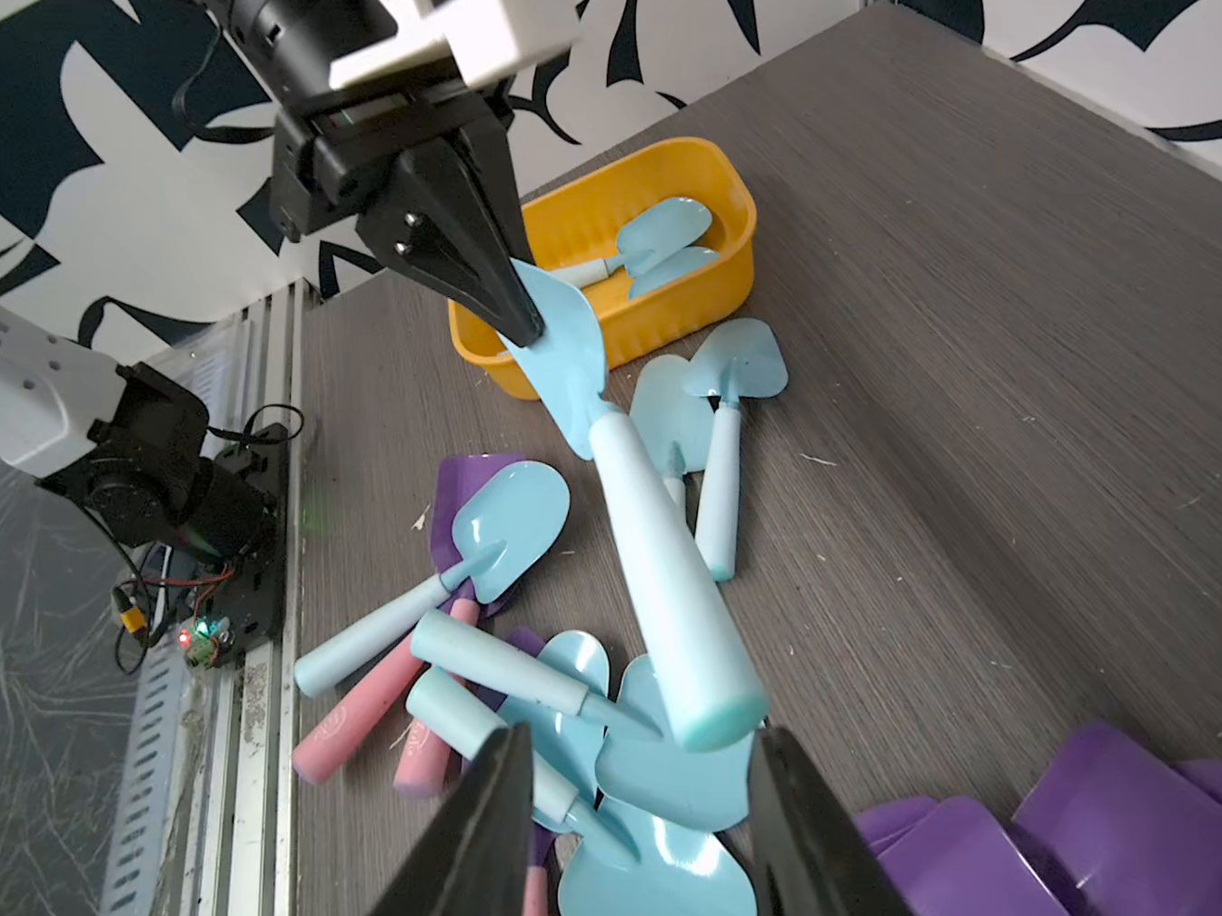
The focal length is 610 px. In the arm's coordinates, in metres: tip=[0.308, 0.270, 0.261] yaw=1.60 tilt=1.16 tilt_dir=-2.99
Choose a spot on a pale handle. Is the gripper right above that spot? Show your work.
Pale handle: pixel (710, 684)
Going straight down, the gripper lands at: (801, 879)
Offset right in the picture: about 0.003 m
Offset up in the picture: about 0.020 m
Picture right, in the arm's axes = (cos(yaw), sin(yaw)) = (cos(1.60), sin(1.60)) = (-0.029, 1.000)
Picture up, in the arm's axes = (-sin(yaw), cos(yaw)) = (-1.000, -0.029)
Move = offset right * picture right + offset up * picture up = 0.003 * (-0.029, 1.000) + 0.020 * (-1.000, -0.029) = (-0.020, 0.002) m
Goal = tip + move = (0.308, 0.270) + (-0.020, 0.002) = (0.288, 0.272) m
Distance to move = sqrt((-0.020)^2 + 0.002^2) = 0.02010 m
Lined up (within 0.02 m)? 0.02010 >= 0.02, so no
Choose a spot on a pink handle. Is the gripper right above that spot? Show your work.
Pink handle: pixel (424, 763)
Going straight down, the gripper lands at: (801, 879)
Offset right in the picture: about -0.189 m
Offset up in the picture: about 0.048 m
Picture right, in the arm's axes = (cos(yaw), sin(yaw)) = (cos(1.60), sin(1.60)) = (-0.029, 1.000)
Picture up, in the arm's axes = (-sin(yaw), cos(yaw)) = (-1.000, -0.029)
Move = offset right * picture right + offset up * picture up = -0.189 * (-0.029, 1.000) + 0.048 * (-1.000, -0.029) = (-0.043, -0.190) m
Goal = tip + move = (0.308, 0.270) + (-0.043, -0.190) = (0.265, 0.080) m
Distance to move = sqrt((-0.043)^2 + (-0.190)^2) = 0.195 m
Lined up (within 0.02 m)? 0.195 >= 0.02, so no
